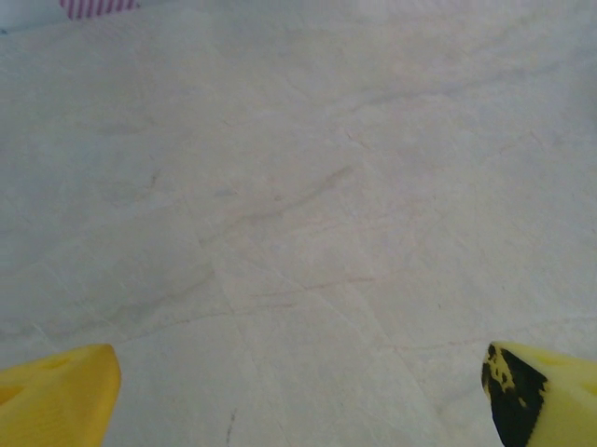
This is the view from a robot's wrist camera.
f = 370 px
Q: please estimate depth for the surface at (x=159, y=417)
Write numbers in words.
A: One hundred fifty-seven millimetres.
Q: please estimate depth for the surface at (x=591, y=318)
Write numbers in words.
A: One hundred forty-seven millimetres.
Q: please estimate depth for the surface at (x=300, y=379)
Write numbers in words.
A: One hundred fifty-five millimetres.
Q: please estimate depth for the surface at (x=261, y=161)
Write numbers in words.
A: Two hundred twenty-seven millimetres.
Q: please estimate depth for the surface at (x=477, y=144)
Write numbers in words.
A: Two hundred three millimetres.
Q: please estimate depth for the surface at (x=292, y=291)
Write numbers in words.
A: One hundred seventy-seven millimetres.
